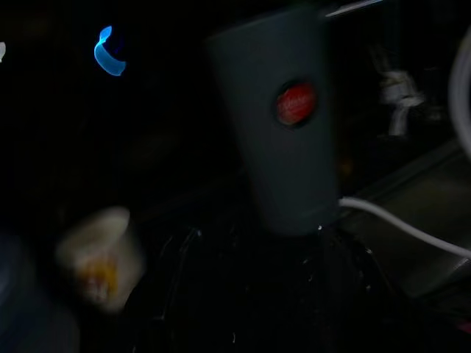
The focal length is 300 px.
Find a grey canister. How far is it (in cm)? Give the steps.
Location: (287, 126)
Endpoints: (260, 16), (318, 228)
Span in pixels = √((318 - 260)² + (228 - 16)²) = 220 px
Actual span ≈ 23.7 cm
Distance = focal length × actual span / span in pixels = 300 × 23.7 / 220 = 32.3 cm
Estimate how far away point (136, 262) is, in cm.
34.7
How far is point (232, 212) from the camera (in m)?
0.430
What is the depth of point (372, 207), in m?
0.412
